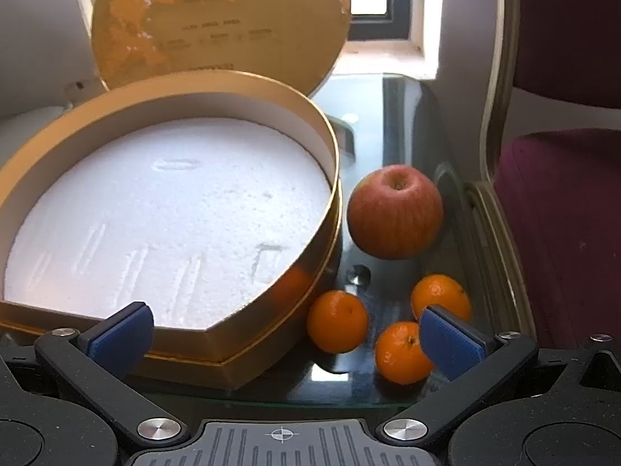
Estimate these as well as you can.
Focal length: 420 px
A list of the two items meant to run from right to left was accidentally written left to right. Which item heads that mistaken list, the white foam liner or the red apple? the white foam liner
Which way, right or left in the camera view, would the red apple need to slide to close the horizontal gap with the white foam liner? left
